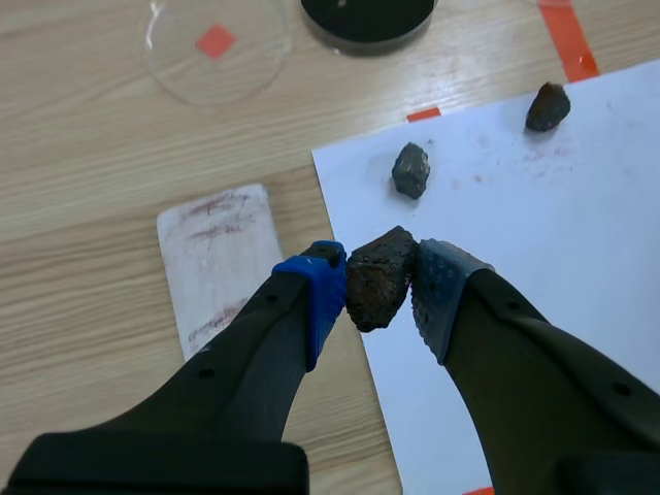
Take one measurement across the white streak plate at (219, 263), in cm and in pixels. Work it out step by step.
Physical size ≈ 6.1 cm
Edges: (168, 283), (282, 257)
Size in pixels = √((282 - 168)² + (283 - 257)²) = 117 px
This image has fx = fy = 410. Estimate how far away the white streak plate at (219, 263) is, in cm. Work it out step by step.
Distance from the camera = focal length · physical size / size in pixels = 410 · 6.1 / 117 = 21.4 cm
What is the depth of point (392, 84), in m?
0.241
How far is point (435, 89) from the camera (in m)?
0.240
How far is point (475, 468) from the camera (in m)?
0.202
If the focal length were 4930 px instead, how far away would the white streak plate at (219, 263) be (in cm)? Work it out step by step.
Distance from the camera = focal length · physical size / size in pixels = 4930 · 6.1 / 117 = 257.0 cm
